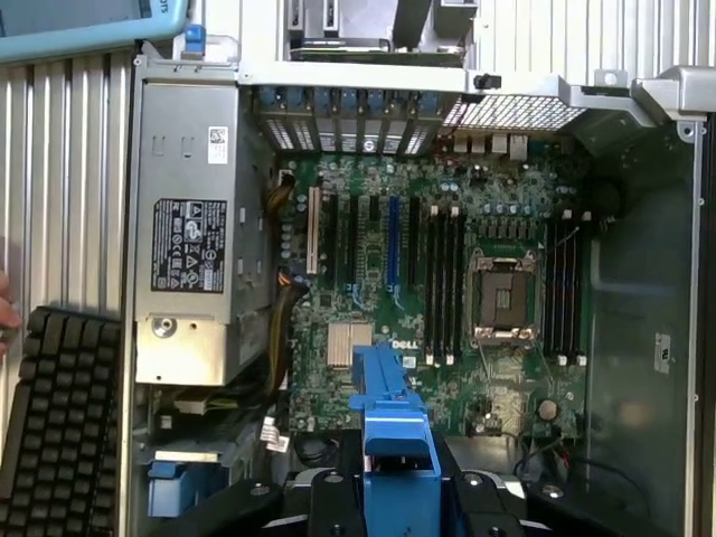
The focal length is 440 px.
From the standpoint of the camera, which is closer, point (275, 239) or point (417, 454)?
point (417, 454)

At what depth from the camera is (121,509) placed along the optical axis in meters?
0.300

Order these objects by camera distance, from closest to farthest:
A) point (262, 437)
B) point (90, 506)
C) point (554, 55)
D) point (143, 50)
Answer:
point (143, 50)
point (262, 437)
point (90, 506)
point (554, 55)

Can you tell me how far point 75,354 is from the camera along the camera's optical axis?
436 mm

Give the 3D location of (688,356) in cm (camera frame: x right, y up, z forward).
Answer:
(24.2, -6.0, 31.8)

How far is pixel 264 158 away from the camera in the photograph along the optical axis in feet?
1.297

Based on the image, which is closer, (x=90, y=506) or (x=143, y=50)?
(x=143, y=50)

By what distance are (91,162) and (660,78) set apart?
1.743 ft

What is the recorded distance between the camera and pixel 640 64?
1.568 ft

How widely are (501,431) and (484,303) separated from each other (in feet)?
0.442

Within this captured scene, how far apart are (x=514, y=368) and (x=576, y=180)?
20.7 centimetres

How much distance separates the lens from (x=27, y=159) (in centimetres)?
47.0

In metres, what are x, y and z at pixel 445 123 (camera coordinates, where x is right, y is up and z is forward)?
(0.079, 0.133, 0.390)

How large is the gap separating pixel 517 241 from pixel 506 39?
222 mm

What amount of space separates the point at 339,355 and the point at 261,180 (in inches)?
7.32

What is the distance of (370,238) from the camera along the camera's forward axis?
454mm

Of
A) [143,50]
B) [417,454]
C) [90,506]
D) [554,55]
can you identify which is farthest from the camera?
[554,55]

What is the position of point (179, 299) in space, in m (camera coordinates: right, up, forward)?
(-0.123, -0.018, 0.304)

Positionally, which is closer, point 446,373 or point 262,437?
point 262,437

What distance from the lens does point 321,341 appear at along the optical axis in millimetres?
454

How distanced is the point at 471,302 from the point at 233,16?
1.299 ft

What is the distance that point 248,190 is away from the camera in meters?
0.344

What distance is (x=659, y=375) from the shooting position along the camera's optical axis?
35.2 cm
